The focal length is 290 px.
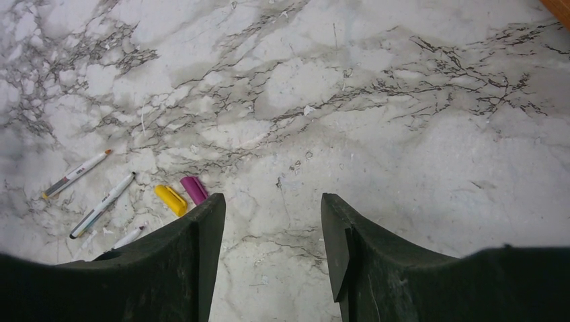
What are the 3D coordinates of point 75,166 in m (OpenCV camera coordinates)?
(-0.269, 0.005, 0.367)

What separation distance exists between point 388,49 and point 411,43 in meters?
0.017

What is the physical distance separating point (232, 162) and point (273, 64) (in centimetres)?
9.5

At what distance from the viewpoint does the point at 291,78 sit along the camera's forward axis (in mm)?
250

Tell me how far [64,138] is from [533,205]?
0.491m

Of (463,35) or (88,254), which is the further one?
(88,254)

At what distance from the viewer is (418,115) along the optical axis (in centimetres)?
20.8

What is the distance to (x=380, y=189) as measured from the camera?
0.708 ft

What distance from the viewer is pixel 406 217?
0.681 feet

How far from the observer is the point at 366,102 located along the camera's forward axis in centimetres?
22.3

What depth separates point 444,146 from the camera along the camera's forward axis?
0.656 feet

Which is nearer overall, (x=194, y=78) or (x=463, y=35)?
(x=463, y=35)

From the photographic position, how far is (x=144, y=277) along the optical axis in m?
0.063

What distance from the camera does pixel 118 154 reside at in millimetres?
334

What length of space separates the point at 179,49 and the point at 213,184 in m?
0.150

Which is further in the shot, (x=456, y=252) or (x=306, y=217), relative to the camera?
(x=306, y=217)

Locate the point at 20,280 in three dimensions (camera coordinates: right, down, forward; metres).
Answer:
(-0.034, 0.015, 0.037)
